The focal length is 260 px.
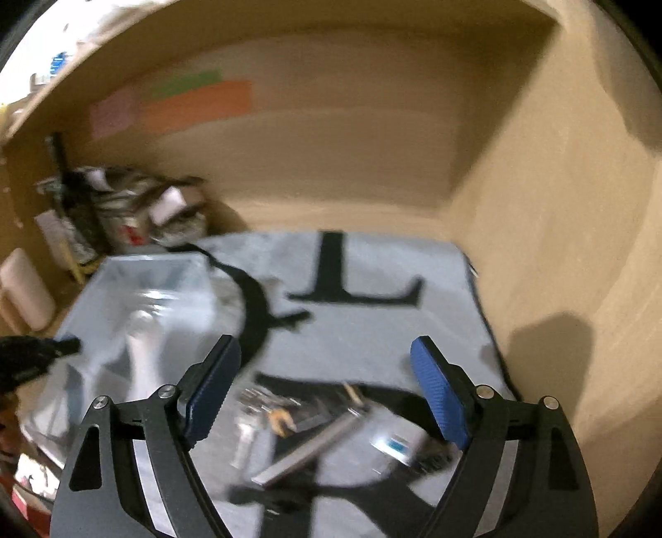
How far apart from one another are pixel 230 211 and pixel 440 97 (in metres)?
0.40

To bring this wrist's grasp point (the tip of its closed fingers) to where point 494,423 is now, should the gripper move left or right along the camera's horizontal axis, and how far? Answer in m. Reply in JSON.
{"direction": "right", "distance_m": 0.048}

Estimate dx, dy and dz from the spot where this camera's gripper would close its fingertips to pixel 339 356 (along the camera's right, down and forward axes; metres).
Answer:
(0.014, 0.045, 0.118)

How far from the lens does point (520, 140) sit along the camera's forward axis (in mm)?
174

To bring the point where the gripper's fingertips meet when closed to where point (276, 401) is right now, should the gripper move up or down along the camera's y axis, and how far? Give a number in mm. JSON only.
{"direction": "down", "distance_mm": 78}

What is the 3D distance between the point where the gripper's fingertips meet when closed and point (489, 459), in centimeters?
9.8

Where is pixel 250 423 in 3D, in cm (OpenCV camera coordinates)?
(-6.4, 13.1, 19.1)

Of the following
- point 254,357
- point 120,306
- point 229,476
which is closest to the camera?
point 229,476

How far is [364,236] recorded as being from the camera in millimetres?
382

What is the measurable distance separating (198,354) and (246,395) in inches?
3.01

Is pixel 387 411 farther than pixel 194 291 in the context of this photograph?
No

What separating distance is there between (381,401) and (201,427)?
0.18m

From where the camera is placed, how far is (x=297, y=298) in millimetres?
308

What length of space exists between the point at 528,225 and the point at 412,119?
9.07 inches

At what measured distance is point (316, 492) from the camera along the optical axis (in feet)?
0.47

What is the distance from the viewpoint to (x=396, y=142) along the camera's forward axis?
33.7cm

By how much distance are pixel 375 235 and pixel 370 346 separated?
0.614ft

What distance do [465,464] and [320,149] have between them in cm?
39.5

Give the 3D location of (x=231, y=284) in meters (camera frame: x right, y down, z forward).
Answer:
(-0.124, 0.013, 0.325)

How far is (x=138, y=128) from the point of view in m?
0.32

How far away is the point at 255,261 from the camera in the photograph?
357 mm

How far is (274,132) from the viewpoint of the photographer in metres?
0.34

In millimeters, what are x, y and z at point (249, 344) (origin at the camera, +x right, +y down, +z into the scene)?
(-80, 74, 258)

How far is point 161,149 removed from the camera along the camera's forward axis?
13.77 inches

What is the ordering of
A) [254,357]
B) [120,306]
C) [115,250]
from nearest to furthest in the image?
1. [254,357]
2. [120,306]
3. [115,250]

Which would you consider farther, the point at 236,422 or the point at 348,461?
the point at 236,422

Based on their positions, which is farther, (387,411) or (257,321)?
(257,321)
